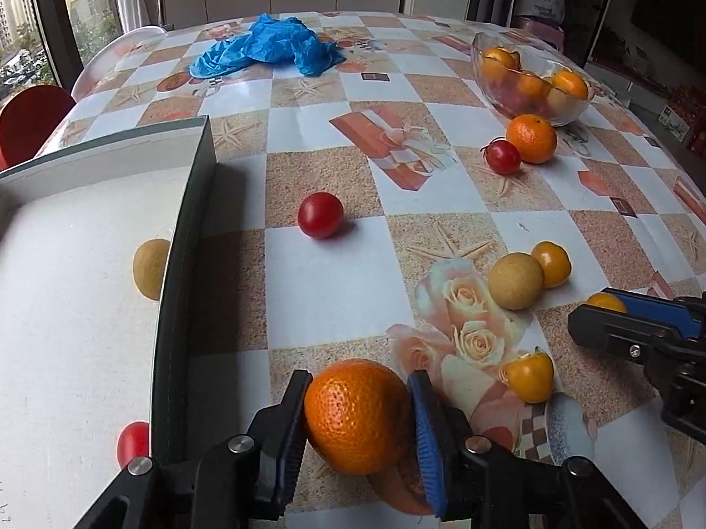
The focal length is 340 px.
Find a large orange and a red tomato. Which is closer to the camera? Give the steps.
Large orange: at (357, 418), depth ≈ 8.8 cm
Red tomato: at (321, 214), depth ≈ 15.5 cm
Compare the depths: 8.8 < 15.5
Closer to the camera: large orange
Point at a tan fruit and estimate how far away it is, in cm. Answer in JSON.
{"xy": [515, 280], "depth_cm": 13.7}
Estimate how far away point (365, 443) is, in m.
0.087
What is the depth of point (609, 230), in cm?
18.8
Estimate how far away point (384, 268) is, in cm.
15.8
